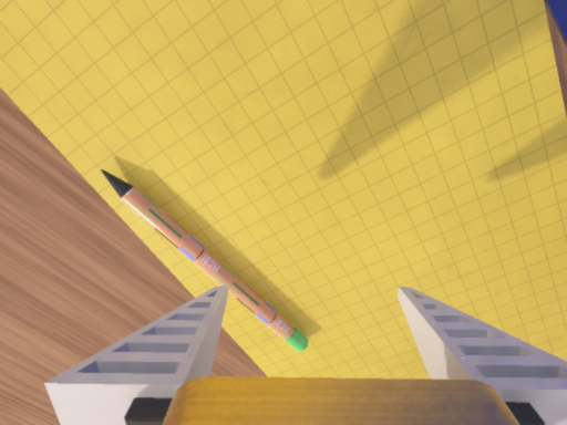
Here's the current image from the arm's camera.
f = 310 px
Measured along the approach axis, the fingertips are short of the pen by 0.03 m.
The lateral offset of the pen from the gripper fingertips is 0.05 m left.
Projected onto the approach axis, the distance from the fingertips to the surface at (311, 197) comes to 0.04 m.
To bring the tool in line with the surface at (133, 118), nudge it left.
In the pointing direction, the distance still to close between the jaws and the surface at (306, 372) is 0.05 m.
